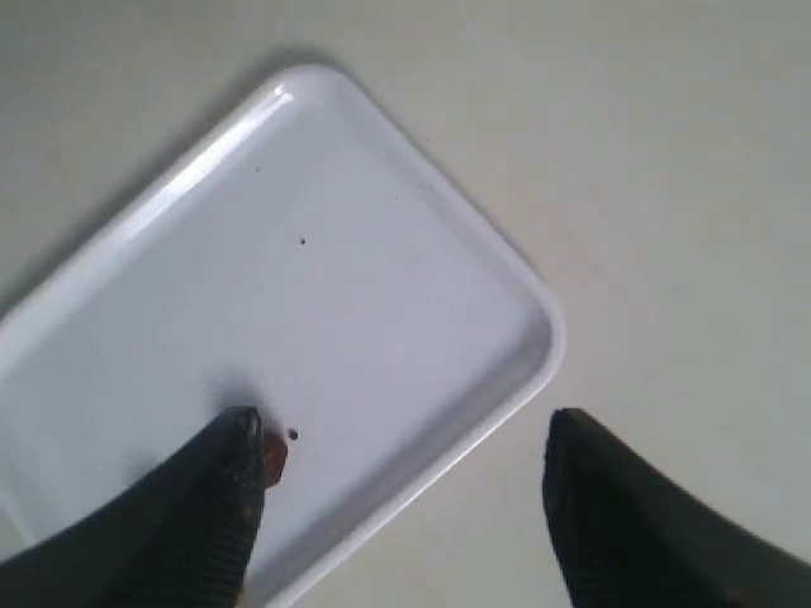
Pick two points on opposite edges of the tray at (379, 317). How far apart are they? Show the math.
Real size ≈ 24.3 cm
Opposite edges: (72, 524), (452, 180)
Apparent size = √((452 − 72)² + (524 − 180)²) = 513 px
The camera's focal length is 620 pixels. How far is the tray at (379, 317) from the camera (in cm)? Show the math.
Distance = focal length × real size ÷ apparent size = 620 × 24.3 ÷ 513 = 29.4 cm
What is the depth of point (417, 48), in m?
0.30
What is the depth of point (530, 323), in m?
0.27
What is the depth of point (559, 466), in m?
0.11
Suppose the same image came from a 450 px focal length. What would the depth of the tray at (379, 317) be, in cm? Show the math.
Distance = focal length × real size ÷ apparent size = 450 × 24.3 ÷ 513 = 21.3 cm
